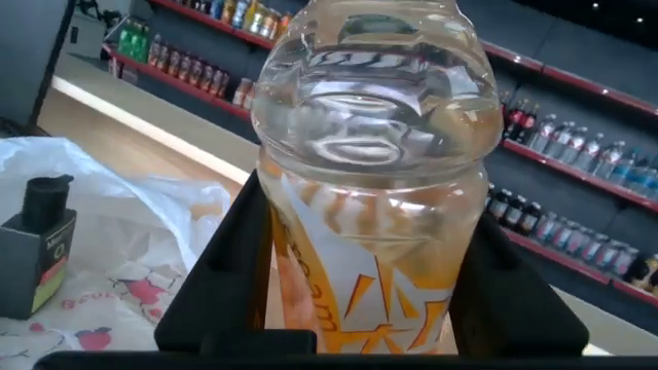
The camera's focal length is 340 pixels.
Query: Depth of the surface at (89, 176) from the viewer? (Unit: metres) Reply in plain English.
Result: The depth of the surface at (89, 176) is 0.372 metres.
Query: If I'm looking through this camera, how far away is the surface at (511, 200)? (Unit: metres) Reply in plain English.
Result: In this image, the depth of the surface at (511, 200) is roughly 1.716 metres.
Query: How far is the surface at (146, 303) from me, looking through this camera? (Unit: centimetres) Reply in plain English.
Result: The range from the camera to the surface at (146, 303) is 41.7 centimetres.
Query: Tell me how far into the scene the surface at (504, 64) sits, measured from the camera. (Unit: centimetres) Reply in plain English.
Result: Relative to the camera, the surface at (504, 64) sits at a depth of 163.3 centimetres.
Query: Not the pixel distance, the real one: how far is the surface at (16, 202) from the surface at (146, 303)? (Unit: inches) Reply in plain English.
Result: A string stretched from the surface at (16, 202) to the surface at (146, 303) would measure 6.9 inches.
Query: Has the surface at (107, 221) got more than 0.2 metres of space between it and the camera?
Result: yes
